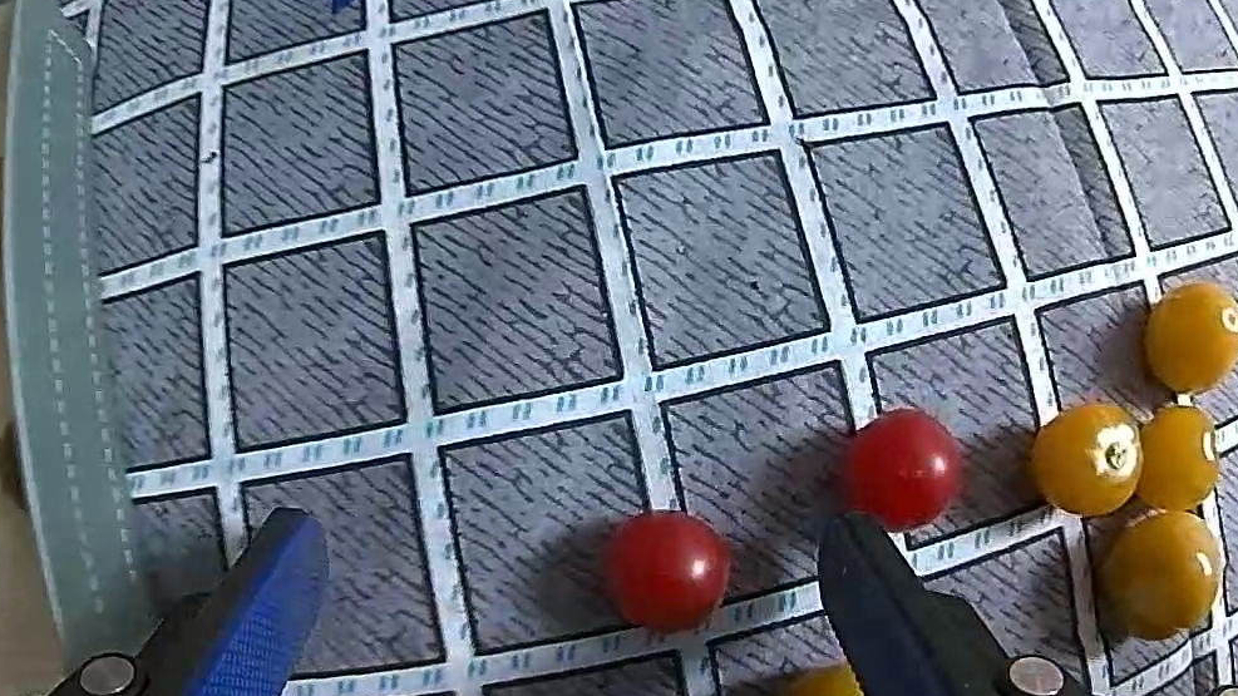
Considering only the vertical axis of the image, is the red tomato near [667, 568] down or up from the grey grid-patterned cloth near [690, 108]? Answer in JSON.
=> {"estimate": "down"}
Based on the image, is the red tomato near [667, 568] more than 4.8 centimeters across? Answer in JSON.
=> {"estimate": false}
